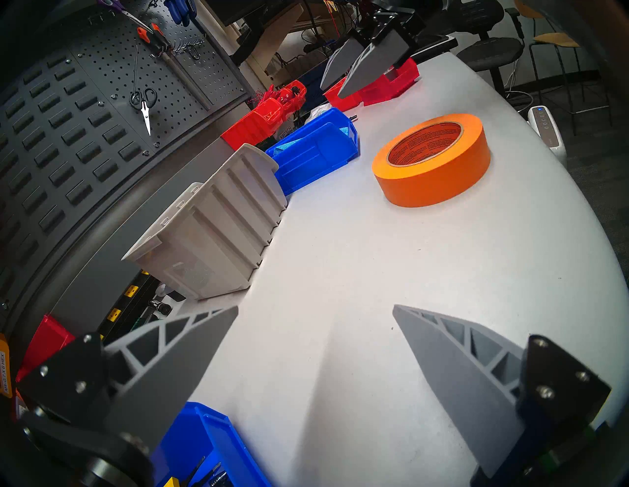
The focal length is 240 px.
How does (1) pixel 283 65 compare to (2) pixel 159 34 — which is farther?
(1) pixel 283 65

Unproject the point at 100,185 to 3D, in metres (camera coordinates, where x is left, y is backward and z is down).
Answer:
(0.423, -0.404, -0.117)

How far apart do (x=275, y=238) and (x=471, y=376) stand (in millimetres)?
322

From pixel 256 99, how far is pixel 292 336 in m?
0.887

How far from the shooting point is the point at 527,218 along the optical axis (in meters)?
0.153

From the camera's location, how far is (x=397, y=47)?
0.666 ft

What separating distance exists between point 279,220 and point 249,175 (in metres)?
0.088

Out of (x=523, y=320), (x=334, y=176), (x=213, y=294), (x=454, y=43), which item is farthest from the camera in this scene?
(x=454, y=43)

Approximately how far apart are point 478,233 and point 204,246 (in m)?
0.265

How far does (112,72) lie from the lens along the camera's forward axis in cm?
42.7

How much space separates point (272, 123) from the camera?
590mm

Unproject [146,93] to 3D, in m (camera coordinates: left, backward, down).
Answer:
(0.391, -0.471, -0.352)

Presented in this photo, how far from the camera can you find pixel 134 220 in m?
0.426

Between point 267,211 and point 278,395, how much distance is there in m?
0.263

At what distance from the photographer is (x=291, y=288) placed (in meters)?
0.254

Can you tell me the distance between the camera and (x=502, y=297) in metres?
0.131

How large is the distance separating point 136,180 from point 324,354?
1.771ft

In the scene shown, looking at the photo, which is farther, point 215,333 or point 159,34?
point 159,34

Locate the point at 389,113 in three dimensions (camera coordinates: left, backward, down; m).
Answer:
(-0.155, -0.468, -0.269)

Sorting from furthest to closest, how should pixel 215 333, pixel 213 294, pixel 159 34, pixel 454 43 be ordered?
pixel 454 43
pixel 159 34
pixel 213 294
pixel 215 333

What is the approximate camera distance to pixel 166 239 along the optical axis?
0.238 meters

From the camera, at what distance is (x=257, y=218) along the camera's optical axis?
0.349 m

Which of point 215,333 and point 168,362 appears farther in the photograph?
point 215,333
